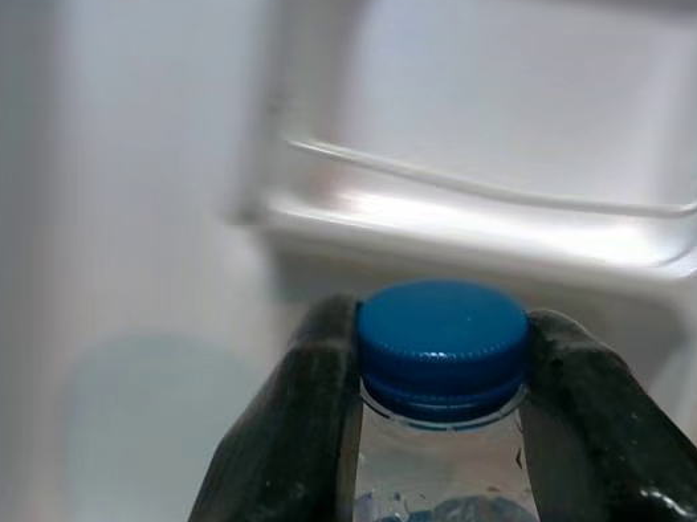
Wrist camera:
the blue cap span across = 1 in
